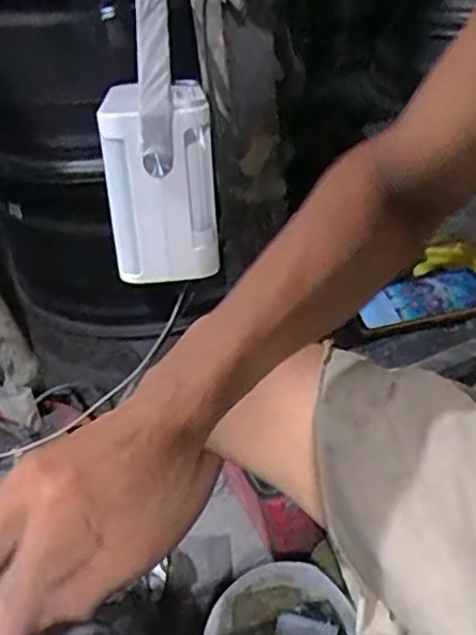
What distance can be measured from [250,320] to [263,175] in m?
0.32

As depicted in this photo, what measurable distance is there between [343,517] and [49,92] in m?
0.69

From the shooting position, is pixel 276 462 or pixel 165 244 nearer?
pixel 276 462

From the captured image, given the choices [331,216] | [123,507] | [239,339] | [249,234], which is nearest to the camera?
[123,507]

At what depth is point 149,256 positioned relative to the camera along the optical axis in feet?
1.97

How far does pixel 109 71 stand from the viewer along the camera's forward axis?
0.91 m

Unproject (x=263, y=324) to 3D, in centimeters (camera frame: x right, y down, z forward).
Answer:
(1.5, 0.4, 39.3)

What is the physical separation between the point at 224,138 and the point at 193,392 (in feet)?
1.09

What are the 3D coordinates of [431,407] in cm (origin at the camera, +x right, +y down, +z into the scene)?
(14.0, 6.5, 46.6)

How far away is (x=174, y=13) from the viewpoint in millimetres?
614

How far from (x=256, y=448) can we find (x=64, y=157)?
0.50m

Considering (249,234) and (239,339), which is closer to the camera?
(239,339)

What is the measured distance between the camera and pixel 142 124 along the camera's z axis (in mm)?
551

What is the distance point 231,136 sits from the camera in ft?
2.05

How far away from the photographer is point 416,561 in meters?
0.41

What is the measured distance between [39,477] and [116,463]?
3.8cm

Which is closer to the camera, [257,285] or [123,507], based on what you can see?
[123,507]

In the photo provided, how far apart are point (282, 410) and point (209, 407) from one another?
148 millimetres

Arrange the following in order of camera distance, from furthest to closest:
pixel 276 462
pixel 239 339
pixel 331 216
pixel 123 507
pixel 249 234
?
pixel 249 234 > pixel 276 462 > pixel 331 216 > pixel 239 339 > pixel 123 507

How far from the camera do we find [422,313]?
737 millimetres

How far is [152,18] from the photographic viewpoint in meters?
0.58

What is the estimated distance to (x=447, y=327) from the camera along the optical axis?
72.8 centimetres

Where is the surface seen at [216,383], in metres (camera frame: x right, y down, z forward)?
(-0.013, 0.038, 0.370)
